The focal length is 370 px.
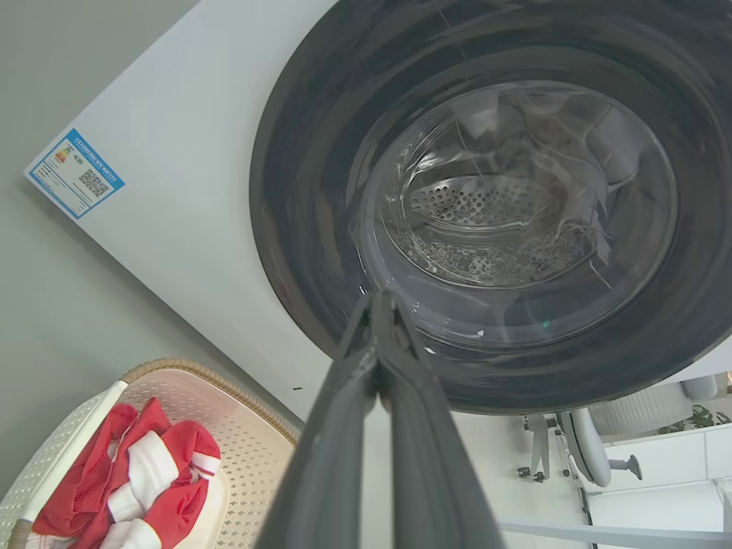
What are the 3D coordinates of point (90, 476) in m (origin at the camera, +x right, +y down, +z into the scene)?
(-0.245, 0.179, 0.318)

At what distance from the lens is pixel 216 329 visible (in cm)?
53.7

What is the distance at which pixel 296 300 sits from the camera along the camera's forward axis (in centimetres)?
42.4

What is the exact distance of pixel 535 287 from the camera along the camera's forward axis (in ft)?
1.444

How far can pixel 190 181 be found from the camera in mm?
397

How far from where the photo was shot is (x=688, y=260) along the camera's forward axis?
32.4cm

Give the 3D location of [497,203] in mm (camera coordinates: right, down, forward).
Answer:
(140, -76, 396)

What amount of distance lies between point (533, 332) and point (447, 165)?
0.753 feet

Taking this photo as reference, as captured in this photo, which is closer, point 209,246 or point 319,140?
point 319,140

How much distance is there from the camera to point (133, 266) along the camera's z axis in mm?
492

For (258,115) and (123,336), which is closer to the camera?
(258,115)

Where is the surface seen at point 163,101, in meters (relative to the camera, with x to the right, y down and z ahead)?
(-0.187, -0.160, 0.350)

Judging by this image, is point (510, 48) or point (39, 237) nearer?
point (510, 48)

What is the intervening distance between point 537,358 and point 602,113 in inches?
10.73

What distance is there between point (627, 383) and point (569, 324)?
0.298 ft

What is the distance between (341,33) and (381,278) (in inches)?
9.54

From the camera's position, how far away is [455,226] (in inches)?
16.67

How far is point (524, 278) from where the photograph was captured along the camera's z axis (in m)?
0.441

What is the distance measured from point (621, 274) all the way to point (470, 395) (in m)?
0.220

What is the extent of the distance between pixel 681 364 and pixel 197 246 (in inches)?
21.87

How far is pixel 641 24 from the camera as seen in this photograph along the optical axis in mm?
232
